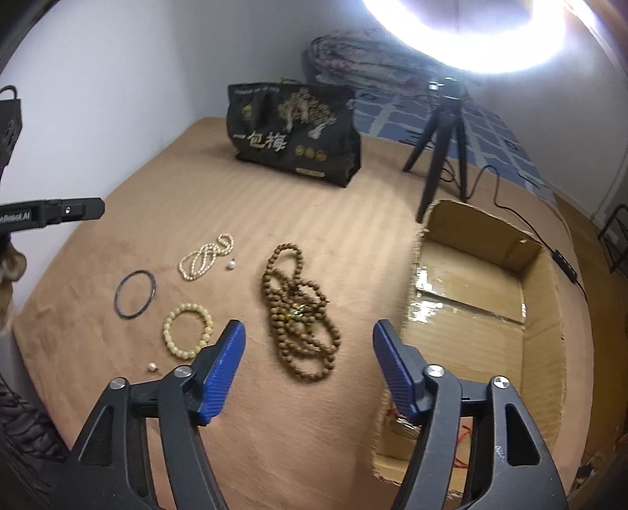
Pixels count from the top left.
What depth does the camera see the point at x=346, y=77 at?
Approximately 82.0 cm.
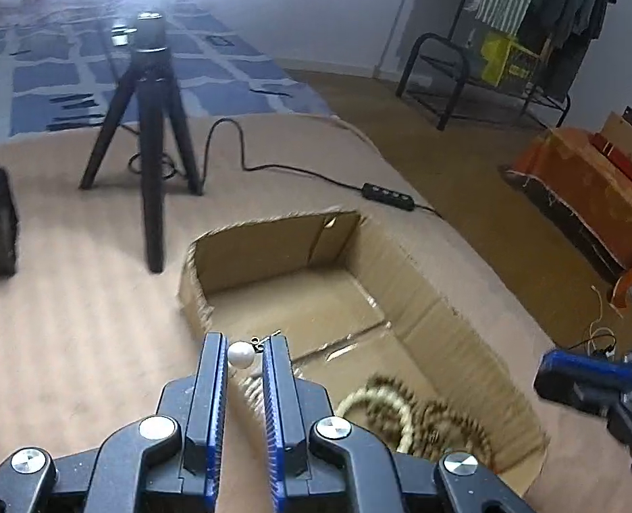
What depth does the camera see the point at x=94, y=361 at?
Approximately 24.7 cm.
